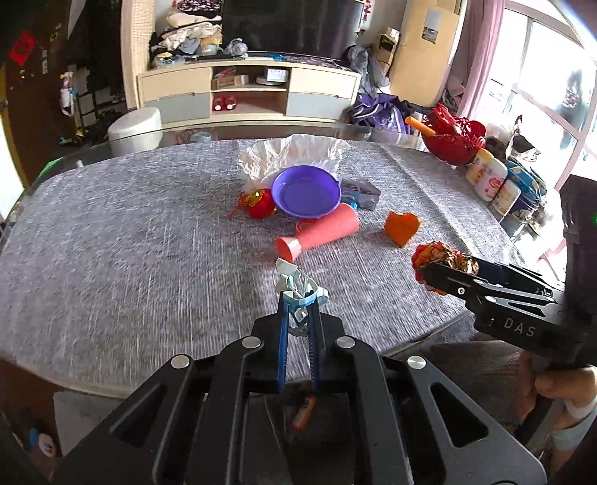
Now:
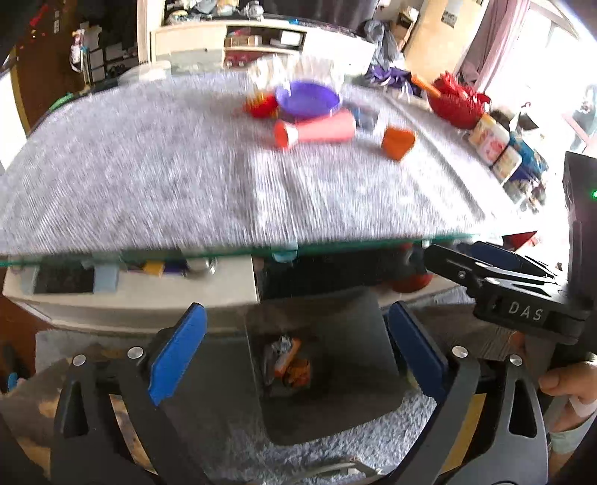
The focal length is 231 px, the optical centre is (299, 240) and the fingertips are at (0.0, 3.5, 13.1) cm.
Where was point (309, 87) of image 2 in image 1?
[306, 174]
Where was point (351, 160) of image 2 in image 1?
[355, 261]
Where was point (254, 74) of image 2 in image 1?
[247, 166]
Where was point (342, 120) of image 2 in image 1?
[344, 213]
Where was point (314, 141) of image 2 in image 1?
[318, 246]
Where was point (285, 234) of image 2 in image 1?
[301, 369]
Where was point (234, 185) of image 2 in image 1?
[246, 319]
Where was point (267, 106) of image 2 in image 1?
[264, 207]
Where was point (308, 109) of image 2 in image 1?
[308, 210]
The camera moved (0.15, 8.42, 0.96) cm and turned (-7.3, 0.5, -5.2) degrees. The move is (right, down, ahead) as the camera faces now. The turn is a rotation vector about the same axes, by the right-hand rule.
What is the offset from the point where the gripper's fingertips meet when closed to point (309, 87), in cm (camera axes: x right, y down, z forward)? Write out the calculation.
In image 1: (306, 174)
Lens distortion: too large to triangulate
Depth ≈ 24.9 cm
Right of the camera ≈ 1.3 cm
Down from the camera ≈ -19.7 cm
From the fingertips = (right, down, depth) - fingertips = (1.3, -19.7, 24.9) - (0.0, 3.5, 13.1) = (1.3, -23.2, 11.8) cm
Between the fingers? no
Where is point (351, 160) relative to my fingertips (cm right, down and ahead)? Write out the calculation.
In image 1: (355, 261)
Lens distortion: too large to triangulate
Depth ≈ 23.7 cm
Right of the camera ≈ 5.7 cm
Down from the camera ≈ -8.7 cm
From the fingertips = (right, down, depth) - fingertips = (5.7, -8.7, 23.7) - (0.0, 3.5, 13.1) = (5.7, -12.2, 10.6) cm
Between the fingers? no
